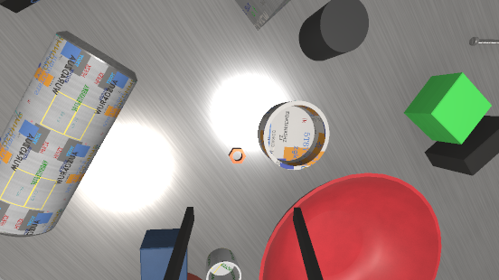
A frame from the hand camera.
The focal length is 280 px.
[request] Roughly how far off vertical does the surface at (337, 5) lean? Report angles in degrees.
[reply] 90
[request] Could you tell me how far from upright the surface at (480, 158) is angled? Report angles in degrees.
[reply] 90
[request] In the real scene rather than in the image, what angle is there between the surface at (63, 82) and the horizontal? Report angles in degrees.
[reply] 5
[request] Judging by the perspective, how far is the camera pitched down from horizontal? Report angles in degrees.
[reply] 77
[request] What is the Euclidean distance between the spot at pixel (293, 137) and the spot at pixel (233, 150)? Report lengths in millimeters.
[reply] 56
